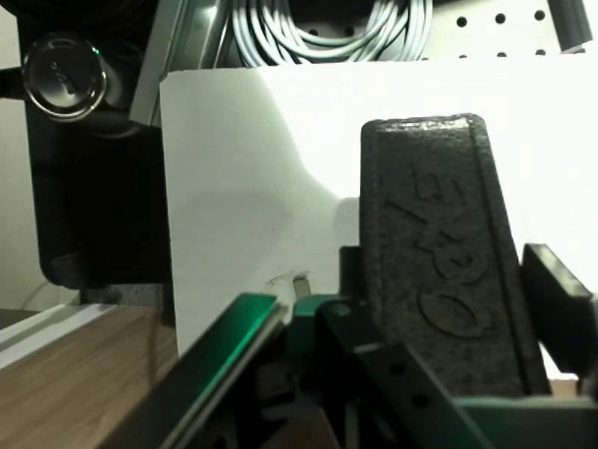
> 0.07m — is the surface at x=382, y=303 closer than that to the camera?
No
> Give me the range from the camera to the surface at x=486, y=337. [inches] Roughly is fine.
6in
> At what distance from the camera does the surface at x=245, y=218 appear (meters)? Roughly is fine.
0.37m
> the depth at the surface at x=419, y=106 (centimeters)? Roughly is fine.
33cm
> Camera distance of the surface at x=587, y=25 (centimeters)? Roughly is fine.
32cm
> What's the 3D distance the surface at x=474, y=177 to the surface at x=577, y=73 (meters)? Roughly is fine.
0.17m
